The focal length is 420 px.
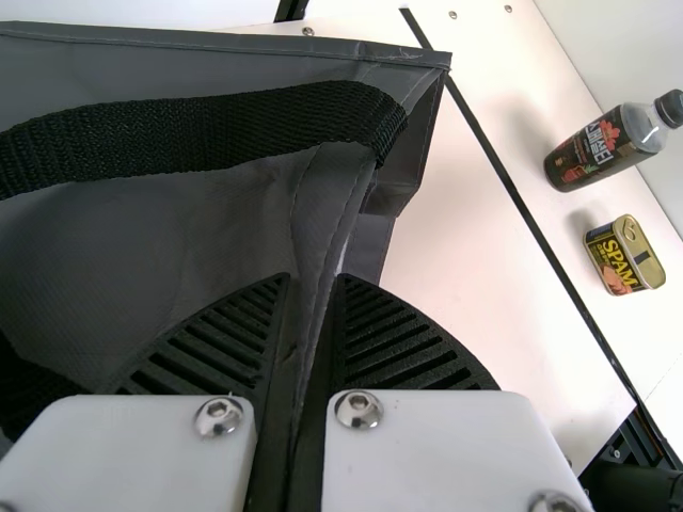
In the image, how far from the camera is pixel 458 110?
0.55 m

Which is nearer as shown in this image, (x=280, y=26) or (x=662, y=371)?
(x=280, y=26)

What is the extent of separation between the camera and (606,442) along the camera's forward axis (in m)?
0.48

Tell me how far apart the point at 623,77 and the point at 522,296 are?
432 millimetres

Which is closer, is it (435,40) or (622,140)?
(622,140)

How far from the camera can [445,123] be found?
0.53 metres

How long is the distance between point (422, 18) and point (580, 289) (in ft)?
1.40

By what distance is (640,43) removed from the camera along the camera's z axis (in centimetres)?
62.0

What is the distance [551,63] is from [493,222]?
13.97 inches

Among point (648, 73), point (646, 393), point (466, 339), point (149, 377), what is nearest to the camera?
point (149, 377)

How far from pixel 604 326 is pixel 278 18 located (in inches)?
21.76

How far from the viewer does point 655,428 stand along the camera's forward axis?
51.6 centimetres

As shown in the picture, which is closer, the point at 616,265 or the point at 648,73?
the point at 616,265

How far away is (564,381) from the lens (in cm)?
47.9

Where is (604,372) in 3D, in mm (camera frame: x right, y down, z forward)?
(325, 152, 510)

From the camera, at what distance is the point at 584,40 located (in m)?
0.68

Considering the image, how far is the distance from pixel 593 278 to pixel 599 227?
0.229 feet

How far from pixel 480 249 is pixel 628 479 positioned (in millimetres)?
282

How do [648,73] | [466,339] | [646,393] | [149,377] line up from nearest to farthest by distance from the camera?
[149,377] < [466,339] < [646,393] < [648,73]

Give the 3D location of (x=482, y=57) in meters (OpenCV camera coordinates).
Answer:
(0.208, -0.283, 0.606)

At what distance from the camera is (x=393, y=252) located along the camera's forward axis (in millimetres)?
438

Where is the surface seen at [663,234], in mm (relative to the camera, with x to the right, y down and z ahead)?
(509, -25, 651)

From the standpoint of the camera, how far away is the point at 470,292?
18.24 inches
